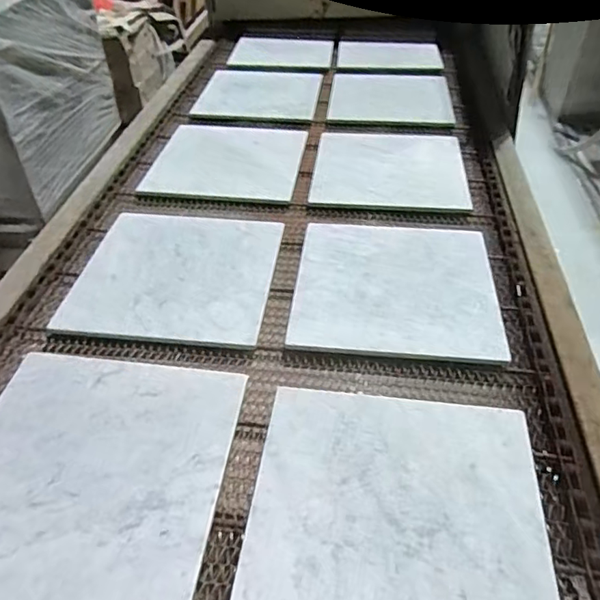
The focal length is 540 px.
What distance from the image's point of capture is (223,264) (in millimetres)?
877

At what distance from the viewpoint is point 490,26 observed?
1.739 meters

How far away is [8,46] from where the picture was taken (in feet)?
5.334

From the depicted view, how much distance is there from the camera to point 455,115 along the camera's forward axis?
1270mm

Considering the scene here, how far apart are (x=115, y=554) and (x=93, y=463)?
0.110m

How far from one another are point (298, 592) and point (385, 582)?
82 millimetres

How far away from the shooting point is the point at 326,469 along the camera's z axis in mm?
603

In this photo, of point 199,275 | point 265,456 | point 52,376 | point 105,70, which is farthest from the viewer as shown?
point 105,70

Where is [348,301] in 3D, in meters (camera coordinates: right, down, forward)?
(0.071, 0.002, 0.797)

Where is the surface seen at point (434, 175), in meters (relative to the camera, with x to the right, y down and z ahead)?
(0.266, -0.244, 1.065)

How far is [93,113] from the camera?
2.106m

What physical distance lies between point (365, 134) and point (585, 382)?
2.424ft

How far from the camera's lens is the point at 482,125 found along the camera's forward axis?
1.334 meters

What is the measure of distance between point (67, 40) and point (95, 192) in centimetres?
118.7

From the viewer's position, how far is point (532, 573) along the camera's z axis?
51.7 cm

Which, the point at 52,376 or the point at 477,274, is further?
the point at 477,274

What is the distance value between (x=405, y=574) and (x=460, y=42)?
1.594 meters

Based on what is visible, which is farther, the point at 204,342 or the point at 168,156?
the point at 168,156

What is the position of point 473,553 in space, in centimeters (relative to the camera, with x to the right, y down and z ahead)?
(17.1, 24.9, 53.1)

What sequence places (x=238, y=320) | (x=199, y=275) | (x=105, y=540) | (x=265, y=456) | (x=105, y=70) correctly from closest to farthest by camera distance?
(x=105, y=540), (x=265, y=456), (x=238, y=320), (x=199, y=275), (x=105, y=70)

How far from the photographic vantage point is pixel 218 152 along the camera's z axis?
116.1 centimetres

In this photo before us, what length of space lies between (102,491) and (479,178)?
2.864 ft

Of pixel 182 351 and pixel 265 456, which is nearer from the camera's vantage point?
pixel 265 456
